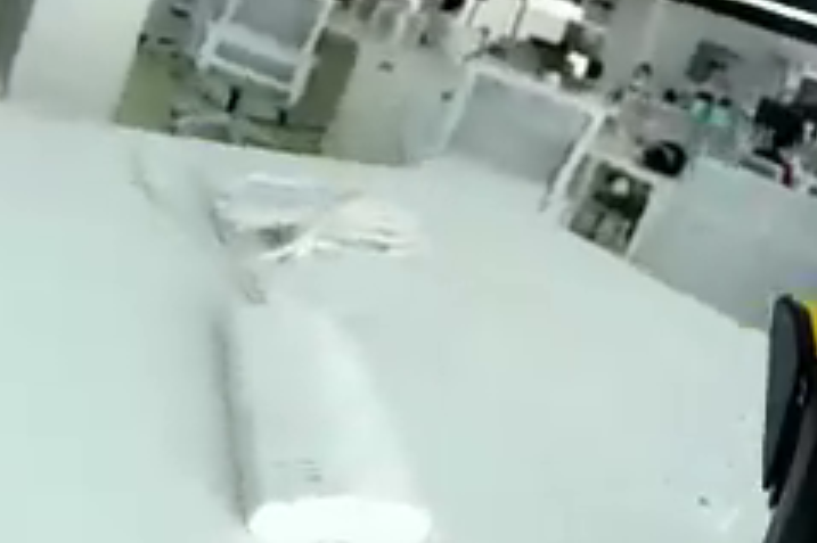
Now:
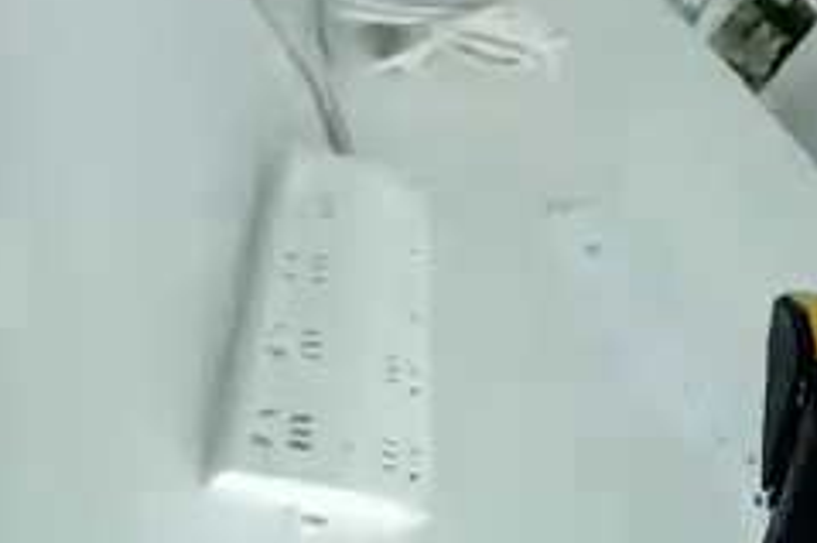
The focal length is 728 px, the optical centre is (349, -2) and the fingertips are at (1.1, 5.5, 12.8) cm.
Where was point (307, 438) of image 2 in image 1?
[318, 474]
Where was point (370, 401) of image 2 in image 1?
[363, 452]
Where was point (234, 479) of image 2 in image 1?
[268, 511]
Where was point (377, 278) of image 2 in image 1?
[339, 378]
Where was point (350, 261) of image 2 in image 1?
[313, 366]
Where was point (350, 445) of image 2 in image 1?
[356, 478]
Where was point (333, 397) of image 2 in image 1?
[331, 449]
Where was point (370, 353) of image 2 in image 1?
[352, 423]
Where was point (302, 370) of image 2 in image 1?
[299, 433]
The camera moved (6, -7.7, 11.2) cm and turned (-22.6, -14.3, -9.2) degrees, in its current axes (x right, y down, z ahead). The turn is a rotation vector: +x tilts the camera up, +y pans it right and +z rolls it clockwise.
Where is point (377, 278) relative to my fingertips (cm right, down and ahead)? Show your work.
Same point in image 1: (339, 378)
Lens distortion: too large to triangulate
Estimated depth ≈ 34.3 cm
Right of the camera ≈ 1.4 cm
Down from the camera ≈ 14.0 cm
Offset = (right, down, depth) - fingertips = (1.4, 14.0, 34.3) - (1.1, 5.5, 12.8) = (0.3, 8.5, 21.5) cm
Is that point where the fingertips would close? no
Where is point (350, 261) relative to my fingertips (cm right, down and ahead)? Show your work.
Same point in image 1: (313, 366)
Lens distortion: too large to triangulate
Estimated depth ≈ 34.5 cm
Right of the camera ≈ 0.0 cm
Down from the camera ≈ 13.1 cm
Offset = (right, down, depth) - fingertips = (0.0, 13.1, 34.5) - (1.1, 5.5, 12.8) = (-1.1, 7.6, 21.7) cm
Is that point where the fingertips would close? no
